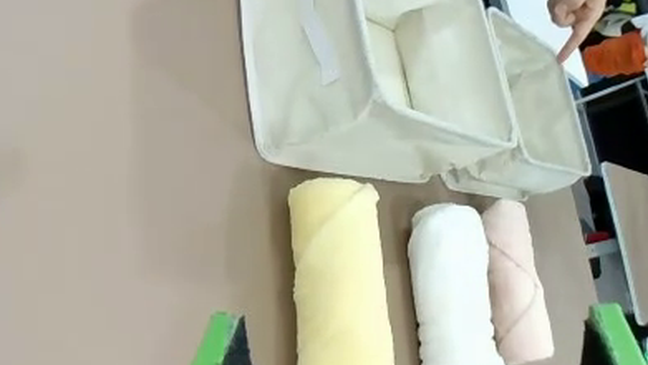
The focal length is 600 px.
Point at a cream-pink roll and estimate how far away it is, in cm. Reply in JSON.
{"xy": [517, 312], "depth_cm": 72.8}
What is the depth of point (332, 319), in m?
0.450
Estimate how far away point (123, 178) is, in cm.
38.8
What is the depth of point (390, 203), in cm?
65.5
